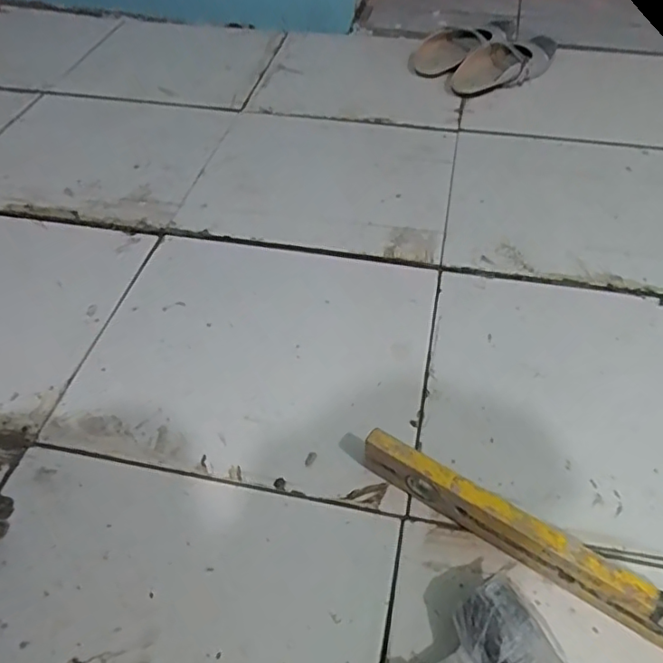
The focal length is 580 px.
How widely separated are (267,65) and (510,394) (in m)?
0.932

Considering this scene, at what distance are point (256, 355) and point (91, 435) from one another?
0.200m

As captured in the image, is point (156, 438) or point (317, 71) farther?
point (317, 71)

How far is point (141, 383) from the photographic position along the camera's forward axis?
66.6 cm

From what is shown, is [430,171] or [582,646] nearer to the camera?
[582,646]

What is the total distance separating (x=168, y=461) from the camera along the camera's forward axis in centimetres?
60.7

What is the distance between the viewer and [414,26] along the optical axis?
144.6 centimetres

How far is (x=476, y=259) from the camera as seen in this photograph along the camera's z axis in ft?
2.653

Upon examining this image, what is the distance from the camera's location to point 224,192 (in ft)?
2.965

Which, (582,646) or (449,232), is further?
(449,232)

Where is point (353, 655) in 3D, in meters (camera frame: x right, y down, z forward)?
(0.018, 0.270, 0.488)

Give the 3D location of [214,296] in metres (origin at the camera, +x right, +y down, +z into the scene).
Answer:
(-0.154, -0.047, 0.764)

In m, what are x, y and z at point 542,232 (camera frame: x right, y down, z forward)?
(0.305, -0.143, 0.835)

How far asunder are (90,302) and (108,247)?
4.41 inches

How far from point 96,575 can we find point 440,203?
68.8cm

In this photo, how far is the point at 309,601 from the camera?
0.517 meters

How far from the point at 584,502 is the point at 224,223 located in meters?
0.598

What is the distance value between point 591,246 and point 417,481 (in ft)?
1.520

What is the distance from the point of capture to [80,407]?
2.129ft

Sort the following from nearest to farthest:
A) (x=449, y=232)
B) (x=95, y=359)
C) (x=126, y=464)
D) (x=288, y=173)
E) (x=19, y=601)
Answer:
(x=19, y=601)
(x=126, y=464)
(x=95, y=359)
(x=449, y=232)
(x=288, y=173)

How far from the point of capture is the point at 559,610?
50.7 cm

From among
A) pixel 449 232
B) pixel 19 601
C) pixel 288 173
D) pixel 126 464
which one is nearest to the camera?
pixel 19 601

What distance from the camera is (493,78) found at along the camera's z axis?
1.139 m
